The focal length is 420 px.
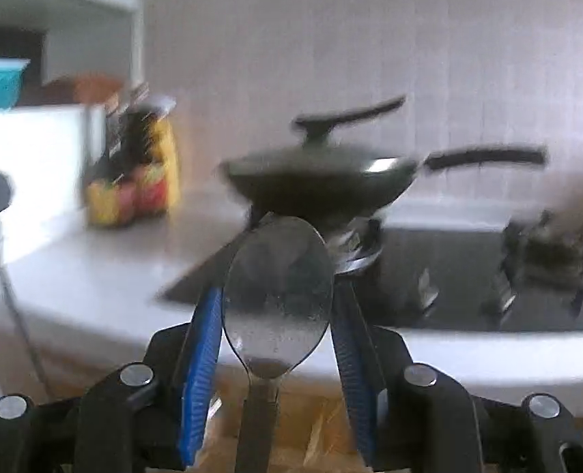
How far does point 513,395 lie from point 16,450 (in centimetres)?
39.6

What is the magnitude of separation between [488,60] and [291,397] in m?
0.796

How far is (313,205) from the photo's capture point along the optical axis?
55.8cm

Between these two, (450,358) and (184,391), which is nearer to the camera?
(184,391)

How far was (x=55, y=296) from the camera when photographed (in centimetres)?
49.8

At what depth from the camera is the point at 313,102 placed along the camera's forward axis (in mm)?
884

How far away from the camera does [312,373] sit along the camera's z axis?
0.373 metres

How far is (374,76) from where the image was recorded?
2.749 ft

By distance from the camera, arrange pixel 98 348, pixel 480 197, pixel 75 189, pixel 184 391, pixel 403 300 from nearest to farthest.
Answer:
pixel 184 391 → pixel 98 348 → pixel 403 300 → pixel 75 189 → pixel 480 197

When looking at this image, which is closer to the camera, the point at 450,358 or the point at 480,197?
the point at 450,358

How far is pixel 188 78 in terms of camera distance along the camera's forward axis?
3.053 ft

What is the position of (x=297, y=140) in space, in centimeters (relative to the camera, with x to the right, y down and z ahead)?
(1.5, -21.2, 91.7)

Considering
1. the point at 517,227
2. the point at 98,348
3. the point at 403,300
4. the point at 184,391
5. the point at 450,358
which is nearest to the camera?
the point at 184,391

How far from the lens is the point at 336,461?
0.224 m

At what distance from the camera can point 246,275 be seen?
115 mm

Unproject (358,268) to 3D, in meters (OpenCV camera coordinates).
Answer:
(0.097, 0.048, 0.609)

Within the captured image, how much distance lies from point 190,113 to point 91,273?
0.517 m

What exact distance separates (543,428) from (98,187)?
829 millimetres

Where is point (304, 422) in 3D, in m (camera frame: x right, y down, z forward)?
(0.011, 0.145, 0.303)

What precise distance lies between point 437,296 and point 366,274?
115 millimetres

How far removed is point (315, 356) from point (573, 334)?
11.60 inches

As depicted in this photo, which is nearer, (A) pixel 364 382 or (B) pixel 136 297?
(A) pixel 364 382

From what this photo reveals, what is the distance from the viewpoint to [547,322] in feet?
1.383
